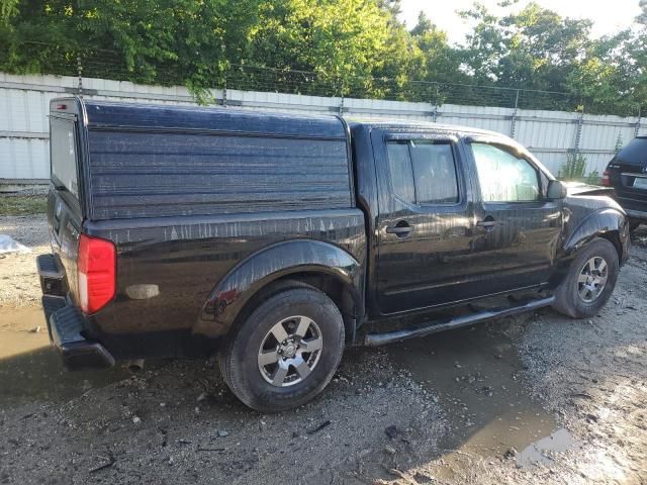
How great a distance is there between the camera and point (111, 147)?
2652mm

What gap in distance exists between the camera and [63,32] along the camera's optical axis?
10.2 m

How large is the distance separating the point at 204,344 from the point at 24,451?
1091 mm

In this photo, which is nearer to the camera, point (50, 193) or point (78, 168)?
point (78, 168)

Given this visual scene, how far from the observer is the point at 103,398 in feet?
10.8

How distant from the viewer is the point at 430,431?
315 cm

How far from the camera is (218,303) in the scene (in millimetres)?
2898

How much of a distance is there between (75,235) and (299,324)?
1.38m

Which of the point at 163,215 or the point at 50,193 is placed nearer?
the point at 163,215

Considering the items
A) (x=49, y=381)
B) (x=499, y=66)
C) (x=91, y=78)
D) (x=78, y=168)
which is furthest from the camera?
(x=499, y=66)

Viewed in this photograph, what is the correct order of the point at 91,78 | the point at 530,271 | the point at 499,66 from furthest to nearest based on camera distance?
the point at 499,66 → the point at 91,78 → the point at 530,271

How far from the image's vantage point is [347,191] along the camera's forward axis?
3.38 metres

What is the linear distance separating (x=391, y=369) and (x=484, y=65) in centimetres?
1658

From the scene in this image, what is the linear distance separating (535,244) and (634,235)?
18.6 ft

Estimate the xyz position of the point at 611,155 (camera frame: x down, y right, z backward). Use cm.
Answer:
(-285, 937, -1666)

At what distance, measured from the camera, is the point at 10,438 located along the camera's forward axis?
9.43ft

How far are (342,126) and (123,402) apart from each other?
229 centimetres

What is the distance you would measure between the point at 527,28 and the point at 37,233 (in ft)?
58.7

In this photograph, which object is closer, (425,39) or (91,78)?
(91,78)

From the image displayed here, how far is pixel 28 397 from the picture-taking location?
327 centimetres

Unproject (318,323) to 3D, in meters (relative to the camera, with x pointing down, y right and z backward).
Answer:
(0.52, -0.03, -3.25)

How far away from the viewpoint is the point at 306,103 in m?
12.2

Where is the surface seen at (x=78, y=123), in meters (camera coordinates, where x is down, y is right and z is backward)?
(-0.61, -1.25, -2.62)
